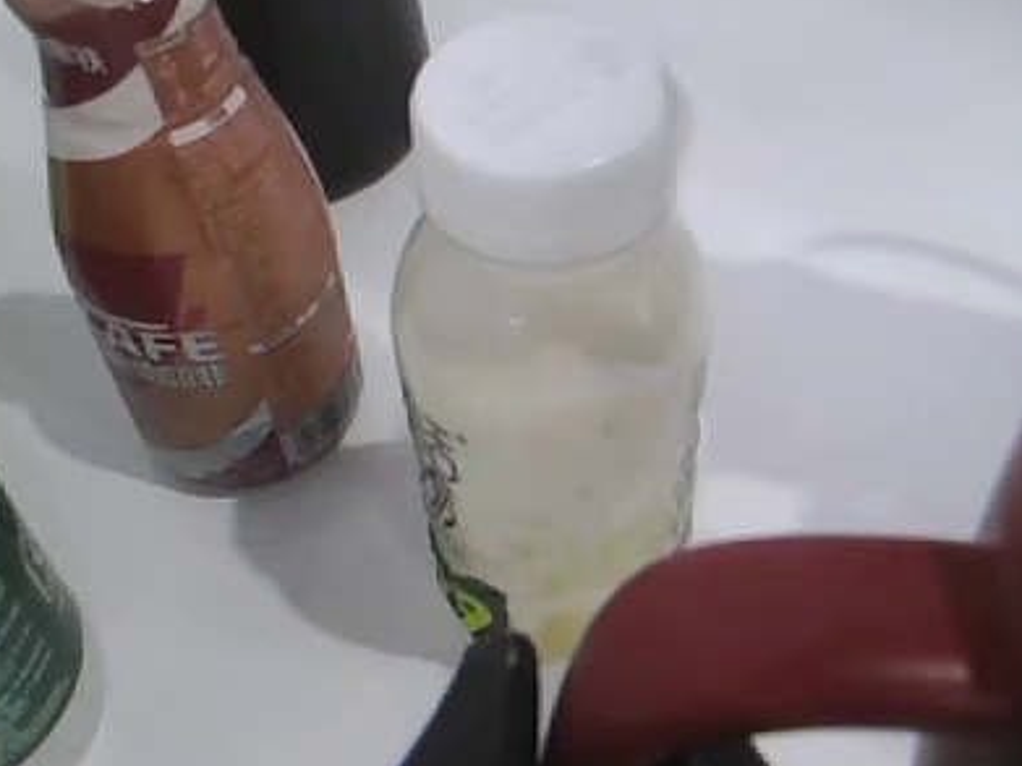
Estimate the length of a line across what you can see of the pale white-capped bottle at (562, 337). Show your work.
Real size ≈ 5.3 cm
Edge pixels: (397, 359), (708, 318)
Apparent size = √((708 − 397)² + (359 − 318)²) = 314 px
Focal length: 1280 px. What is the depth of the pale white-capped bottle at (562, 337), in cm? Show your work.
Depth = focal length × real size ÷ apparent size = 1280 × 5.3 ÷ 314 = 21.6 cm
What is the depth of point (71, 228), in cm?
25.6
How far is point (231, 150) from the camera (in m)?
0.252
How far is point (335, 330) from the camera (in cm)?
29.8
